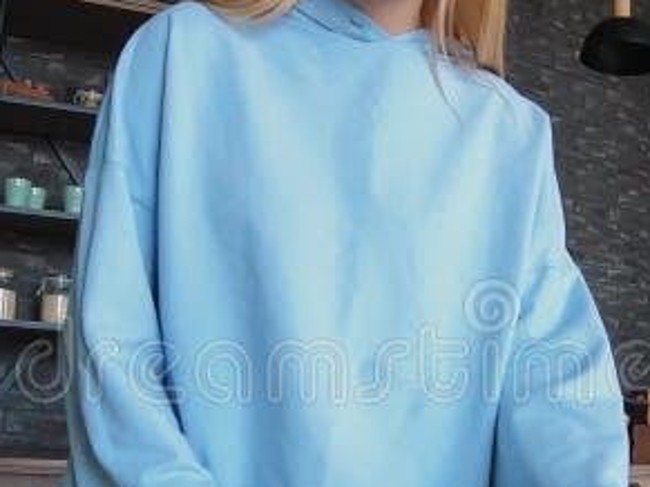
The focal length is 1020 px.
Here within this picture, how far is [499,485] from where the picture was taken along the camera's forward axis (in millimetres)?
1170

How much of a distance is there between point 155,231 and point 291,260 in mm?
164

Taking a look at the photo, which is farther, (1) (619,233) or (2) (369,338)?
(1) (619,233)

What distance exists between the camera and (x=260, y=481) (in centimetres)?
111

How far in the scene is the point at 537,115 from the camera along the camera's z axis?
4.35ft

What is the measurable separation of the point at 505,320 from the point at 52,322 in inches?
130

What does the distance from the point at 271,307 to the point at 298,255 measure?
65 millimetres

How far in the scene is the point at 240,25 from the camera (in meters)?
1.22

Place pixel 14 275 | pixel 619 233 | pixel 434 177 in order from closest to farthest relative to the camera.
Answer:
pixel 434 177 → pixel 14 275 → pixel 619 233

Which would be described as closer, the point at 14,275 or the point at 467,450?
the point at 467,450

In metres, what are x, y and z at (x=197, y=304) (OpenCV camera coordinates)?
(-0.14, 0.07, 1.13)

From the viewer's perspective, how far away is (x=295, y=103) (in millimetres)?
1198

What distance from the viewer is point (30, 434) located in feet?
14.6

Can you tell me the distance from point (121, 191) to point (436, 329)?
1.26 feet

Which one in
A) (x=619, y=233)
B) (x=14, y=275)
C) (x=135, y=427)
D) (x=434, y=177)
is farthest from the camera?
(x=619, y=233)

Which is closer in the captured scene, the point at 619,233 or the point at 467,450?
the point at 467,450

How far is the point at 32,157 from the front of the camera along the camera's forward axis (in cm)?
459

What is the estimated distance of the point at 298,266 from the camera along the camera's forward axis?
1121mm

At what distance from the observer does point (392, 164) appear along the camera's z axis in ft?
3.90

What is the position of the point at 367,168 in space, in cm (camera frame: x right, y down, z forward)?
(5, -8, 118)

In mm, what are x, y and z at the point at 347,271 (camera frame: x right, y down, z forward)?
(25, 33, 1149)

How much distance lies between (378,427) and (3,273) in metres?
3.41

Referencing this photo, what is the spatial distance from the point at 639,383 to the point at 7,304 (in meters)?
3.93
